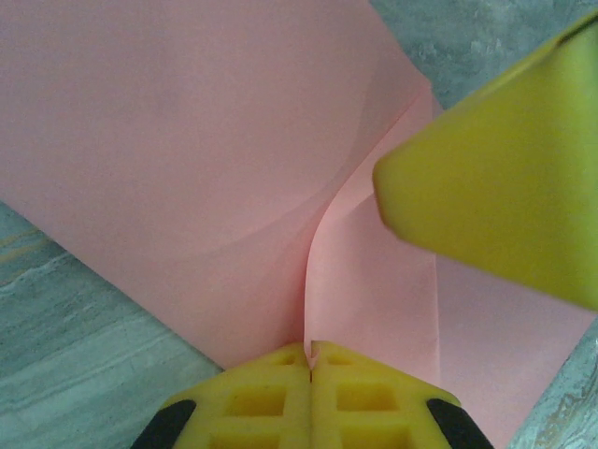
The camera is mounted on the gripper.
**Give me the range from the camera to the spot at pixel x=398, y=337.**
Approximately 4.2 inches

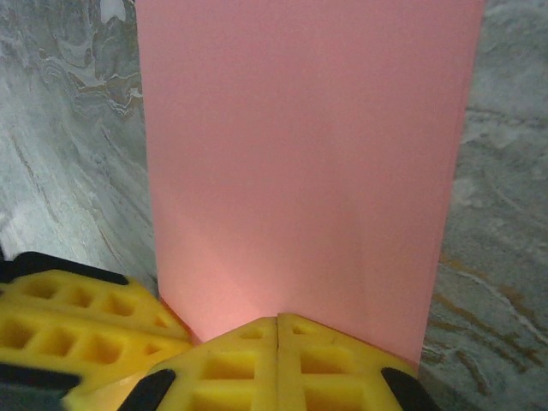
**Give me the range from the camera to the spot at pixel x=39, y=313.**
Approximately 3.9 inches

